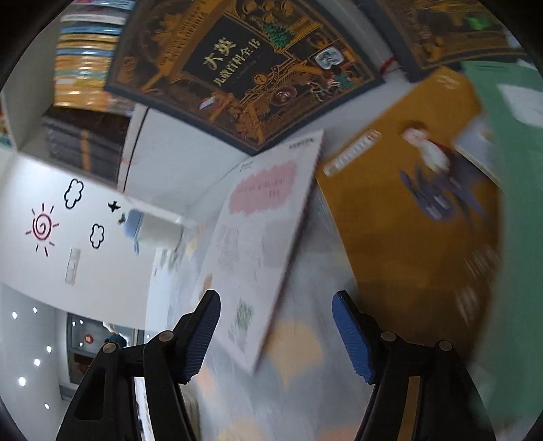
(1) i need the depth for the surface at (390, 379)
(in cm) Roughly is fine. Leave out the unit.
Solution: 5
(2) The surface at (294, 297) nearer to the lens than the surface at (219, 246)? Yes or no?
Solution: yes
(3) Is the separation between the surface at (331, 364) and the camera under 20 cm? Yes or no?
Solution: yes
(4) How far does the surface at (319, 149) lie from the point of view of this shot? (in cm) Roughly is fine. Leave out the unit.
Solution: 18
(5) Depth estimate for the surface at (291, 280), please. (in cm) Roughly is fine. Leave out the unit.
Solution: 16
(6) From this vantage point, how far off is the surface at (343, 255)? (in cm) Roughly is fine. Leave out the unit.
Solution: 14
